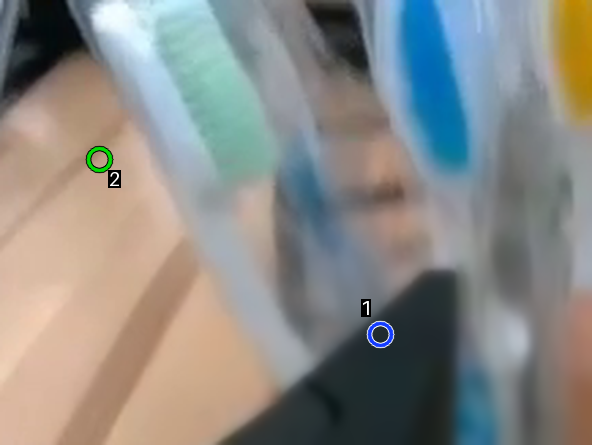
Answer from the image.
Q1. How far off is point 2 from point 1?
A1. 36.7 cm.

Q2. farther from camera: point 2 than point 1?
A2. Yes.

